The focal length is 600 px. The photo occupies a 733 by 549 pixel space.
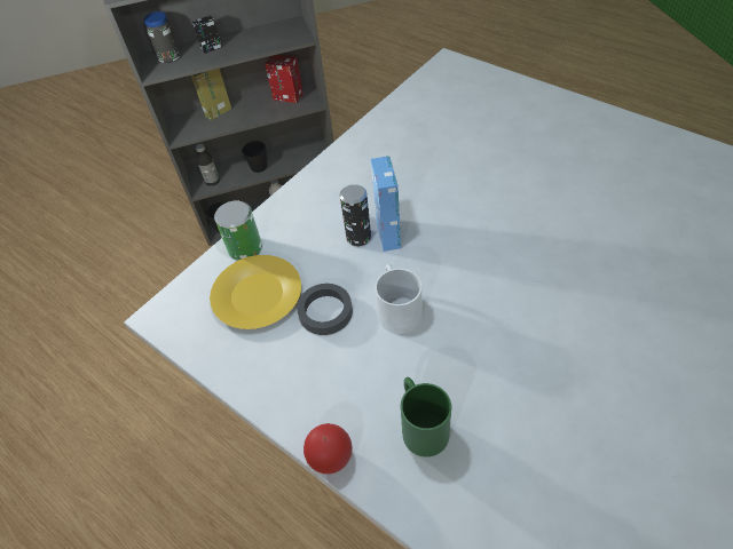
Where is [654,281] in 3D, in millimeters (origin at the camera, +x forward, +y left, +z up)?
(1142, -548, -14)

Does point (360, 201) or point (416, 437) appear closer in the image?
point (416, 437)

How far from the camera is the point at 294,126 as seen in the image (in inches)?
92.32

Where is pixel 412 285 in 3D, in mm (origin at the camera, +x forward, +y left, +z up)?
(1112, -86, -20)

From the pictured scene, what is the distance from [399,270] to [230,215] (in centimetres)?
35.7

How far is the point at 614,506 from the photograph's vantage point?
89.7 centimetres

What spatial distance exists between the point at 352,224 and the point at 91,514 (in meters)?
1.293

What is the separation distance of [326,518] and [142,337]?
34.84 inches

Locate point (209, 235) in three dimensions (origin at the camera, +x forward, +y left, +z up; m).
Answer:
(2.462, 0.646, 0.162)

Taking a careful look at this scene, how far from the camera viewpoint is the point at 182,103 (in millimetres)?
2128

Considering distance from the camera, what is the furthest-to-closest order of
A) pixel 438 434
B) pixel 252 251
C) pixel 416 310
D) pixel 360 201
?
pixel 252 251
pixel 360 201
pixel 416 310
pixel 438 434

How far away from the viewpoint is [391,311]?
1.062 metres

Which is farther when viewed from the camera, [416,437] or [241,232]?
[241,232]

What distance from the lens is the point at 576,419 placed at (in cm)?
98.6

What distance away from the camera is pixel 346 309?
112.8 centimetres

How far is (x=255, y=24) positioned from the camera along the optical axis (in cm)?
199.6

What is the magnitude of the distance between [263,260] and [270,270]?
0.093ft

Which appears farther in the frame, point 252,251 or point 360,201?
point 252,251

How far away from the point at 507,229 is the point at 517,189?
12.3cm

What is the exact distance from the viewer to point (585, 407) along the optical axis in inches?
39.24

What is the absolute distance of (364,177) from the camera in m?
1.382

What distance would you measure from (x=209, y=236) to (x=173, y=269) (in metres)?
0.197

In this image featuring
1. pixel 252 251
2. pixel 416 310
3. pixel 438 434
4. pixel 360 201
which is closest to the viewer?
pixel 438 434
